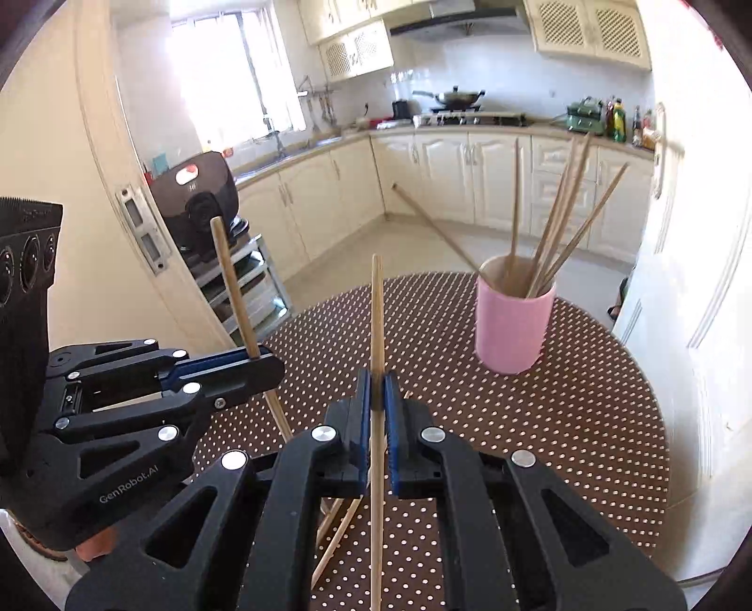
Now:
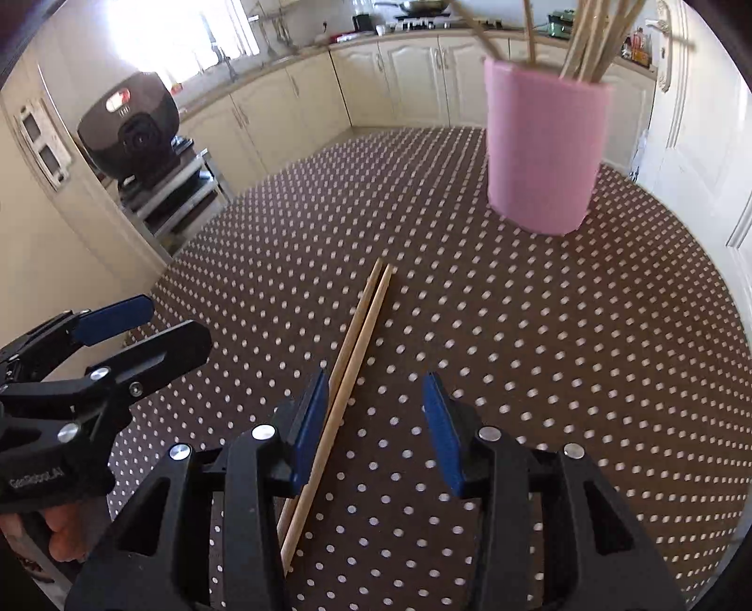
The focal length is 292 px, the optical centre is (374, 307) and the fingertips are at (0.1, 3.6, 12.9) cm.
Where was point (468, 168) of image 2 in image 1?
[461, 316]
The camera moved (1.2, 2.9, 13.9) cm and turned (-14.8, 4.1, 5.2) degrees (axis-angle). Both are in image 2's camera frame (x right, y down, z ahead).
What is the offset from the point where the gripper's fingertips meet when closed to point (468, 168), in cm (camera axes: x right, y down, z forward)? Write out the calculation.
Match in image 1: (461, 316)
Lens distortion: too large to triangulate
Estimated depth ≈ 20.5 cm
Right of the camera ≈ 7.5 cm
Down from the camera ≈ -11.1 cm
Offset = (right, down, depth) - fingertips = (7.5, -11.1, 20.5) - (0.1, 3.6, 12.9) = (7.4, -14.7, 7.6) cm
Between the fingers? no
